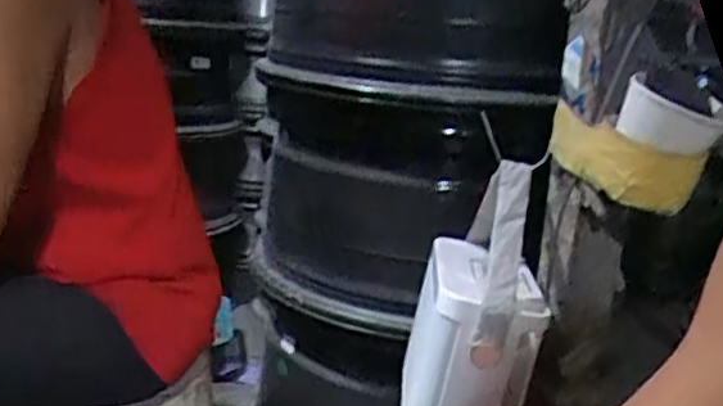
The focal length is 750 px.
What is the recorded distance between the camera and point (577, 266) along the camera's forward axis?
67.8 cm

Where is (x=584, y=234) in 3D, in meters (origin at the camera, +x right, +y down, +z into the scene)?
(0.197, 0.028, 0.667)

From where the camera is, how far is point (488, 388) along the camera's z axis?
0.652m

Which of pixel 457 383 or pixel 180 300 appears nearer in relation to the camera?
pixel 457 383

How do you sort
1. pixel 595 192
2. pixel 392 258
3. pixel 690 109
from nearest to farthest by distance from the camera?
pixel 690 109
pixel 595 192
pixel 392 258

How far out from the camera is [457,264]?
0.734 meters

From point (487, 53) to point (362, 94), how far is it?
5.55 inches

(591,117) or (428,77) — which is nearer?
(591,117)

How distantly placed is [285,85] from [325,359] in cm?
38.2

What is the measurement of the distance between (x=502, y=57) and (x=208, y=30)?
0.648 meters

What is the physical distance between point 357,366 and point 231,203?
0.694 metres

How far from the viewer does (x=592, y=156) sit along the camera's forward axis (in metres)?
0.634

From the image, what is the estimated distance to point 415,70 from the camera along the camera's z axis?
2.553 ft

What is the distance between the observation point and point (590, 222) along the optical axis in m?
0.662

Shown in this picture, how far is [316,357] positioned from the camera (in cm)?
98.8

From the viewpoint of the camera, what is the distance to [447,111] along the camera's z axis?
32.00 inches

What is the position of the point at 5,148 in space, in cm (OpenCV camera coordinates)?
(-29.4, -4.5, 62.3)

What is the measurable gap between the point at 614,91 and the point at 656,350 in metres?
0.254

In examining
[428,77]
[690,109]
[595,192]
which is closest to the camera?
[690,109]

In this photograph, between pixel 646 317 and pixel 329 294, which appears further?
pixel 329 294

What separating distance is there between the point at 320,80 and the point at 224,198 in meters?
0.814

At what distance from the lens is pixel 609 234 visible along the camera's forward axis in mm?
665

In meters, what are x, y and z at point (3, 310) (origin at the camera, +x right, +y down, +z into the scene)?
(-0.312, 0.093, 0.655)
